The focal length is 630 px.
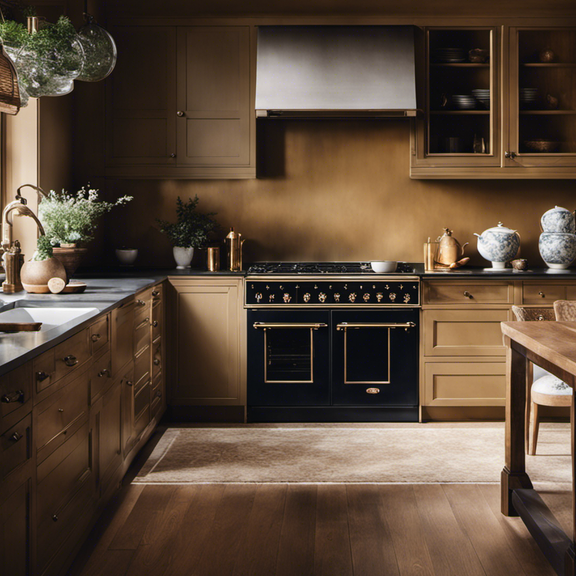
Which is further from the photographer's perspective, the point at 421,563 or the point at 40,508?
the point at 421,563

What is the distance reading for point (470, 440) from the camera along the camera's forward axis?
3699mm

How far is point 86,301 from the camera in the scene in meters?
2.76

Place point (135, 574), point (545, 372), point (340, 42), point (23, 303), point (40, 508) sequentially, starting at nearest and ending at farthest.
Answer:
point (40, 508), point (135, 574), point (23, 303), point (545, 372), point (340, 42)

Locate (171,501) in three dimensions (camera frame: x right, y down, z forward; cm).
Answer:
(-52, 96, 286)

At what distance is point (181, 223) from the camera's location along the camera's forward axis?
14.2ft

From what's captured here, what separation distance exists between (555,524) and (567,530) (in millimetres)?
267

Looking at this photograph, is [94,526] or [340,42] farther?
[340,42]

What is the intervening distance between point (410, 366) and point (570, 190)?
185 centimetres

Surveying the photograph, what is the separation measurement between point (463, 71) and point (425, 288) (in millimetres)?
1592

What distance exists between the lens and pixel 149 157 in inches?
169

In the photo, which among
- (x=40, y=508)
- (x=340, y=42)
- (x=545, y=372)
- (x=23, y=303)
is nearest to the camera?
(x=40, y=508)

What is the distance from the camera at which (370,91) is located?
4.06 meters

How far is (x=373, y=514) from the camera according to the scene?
2.73 metres

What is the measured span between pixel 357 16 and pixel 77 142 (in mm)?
2063

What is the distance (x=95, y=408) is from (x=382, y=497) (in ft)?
4.42

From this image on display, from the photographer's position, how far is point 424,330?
398 centimetres

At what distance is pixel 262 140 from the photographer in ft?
14.9

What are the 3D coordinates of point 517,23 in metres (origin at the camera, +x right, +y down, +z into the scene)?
(1.55, -1.78, 4.14)

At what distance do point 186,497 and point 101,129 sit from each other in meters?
2.58

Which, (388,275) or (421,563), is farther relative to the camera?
(388,275)

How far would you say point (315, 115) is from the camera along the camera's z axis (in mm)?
4293

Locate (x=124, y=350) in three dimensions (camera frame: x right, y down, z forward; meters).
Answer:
(-0.77, 0.29, 2.99)
